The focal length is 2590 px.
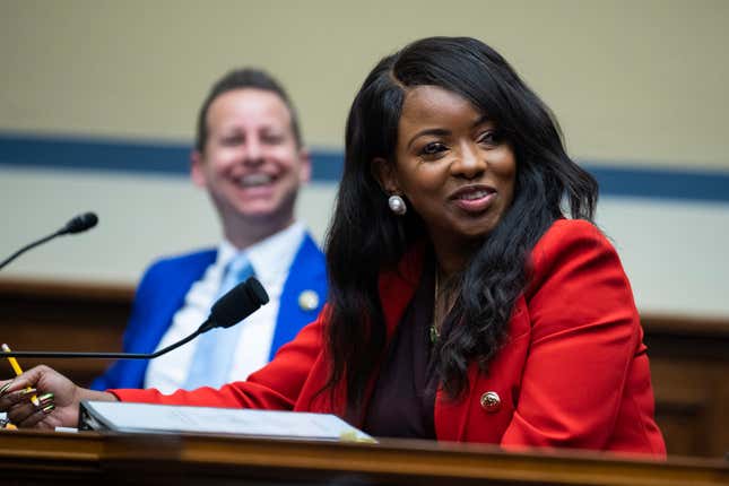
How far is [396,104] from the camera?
4.70 metres

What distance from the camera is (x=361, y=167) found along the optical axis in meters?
4.96

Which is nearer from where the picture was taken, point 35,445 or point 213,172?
point 35,445

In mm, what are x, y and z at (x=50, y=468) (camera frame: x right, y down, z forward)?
(-395, 283, 3256)

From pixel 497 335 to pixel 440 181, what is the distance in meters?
0.40

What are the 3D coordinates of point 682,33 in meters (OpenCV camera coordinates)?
(1.02, -0.67, 8.30)

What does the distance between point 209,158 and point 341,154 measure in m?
0.81

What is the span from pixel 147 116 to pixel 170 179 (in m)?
0.23

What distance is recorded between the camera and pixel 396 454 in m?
2.96

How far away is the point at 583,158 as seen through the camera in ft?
27.2

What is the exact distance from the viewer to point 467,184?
452cm

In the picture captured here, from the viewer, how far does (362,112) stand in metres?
4.90

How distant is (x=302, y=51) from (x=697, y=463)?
5.82m

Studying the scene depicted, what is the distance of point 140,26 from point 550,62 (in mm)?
1377

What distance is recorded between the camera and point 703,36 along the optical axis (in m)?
8.27

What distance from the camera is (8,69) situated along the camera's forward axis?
8.66m

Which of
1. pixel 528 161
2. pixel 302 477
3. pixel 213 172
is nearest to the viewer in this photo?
pixel 302 477

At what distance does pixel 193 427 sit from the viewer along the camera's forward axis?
3229 millimetres

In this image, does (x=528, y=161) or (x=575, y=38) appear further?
(x=575, y=38)

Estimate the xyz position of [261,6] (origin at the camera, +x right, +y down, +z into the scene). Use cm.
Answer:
(-34, -79, 862)

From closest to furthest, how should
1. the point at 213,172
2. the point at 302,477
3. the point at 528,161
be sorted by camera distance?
the point at 302,477, the point at 528,161, the point at 213,172

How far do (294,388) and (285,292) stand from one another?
80.4 inches

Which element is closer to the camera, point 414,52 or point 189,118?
point 414,52
